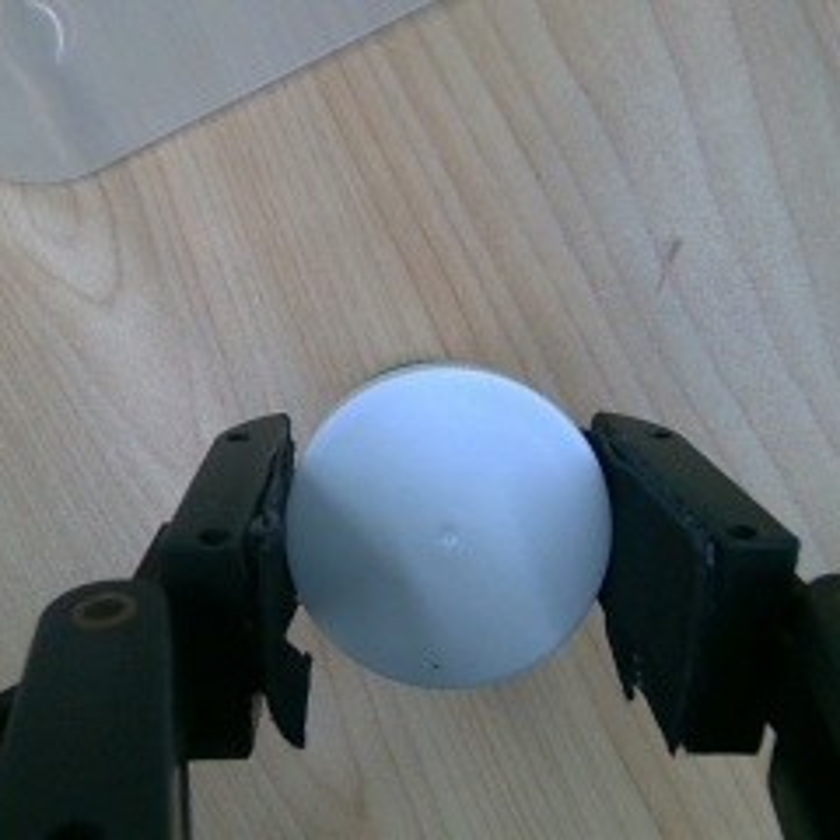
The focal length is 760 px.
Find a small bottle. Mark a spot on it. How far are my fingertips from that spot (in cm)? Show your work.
Where the fingertips would meet: at (436, 478), depth: about 11.2 cm
Small bottle: at (449, 523), depth: about 8.9 cm
Ahead = object depth - fingertip depth = 8.9 - 11.2 = -2.3 cm
Right of the fingertips: about 0.0 cm
Down from the fingertips: about 0.4 cm
Straight-line distance = sqrt(ahead^2 + right^2 + down^2) = sqrt((-2.3)^2 + 0.0^2 + 0.4^2) = 2.3 cm
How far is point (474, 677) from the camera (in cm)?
9.1
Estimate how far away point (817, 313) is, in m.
0.143
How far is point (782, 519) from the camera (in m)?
0.147
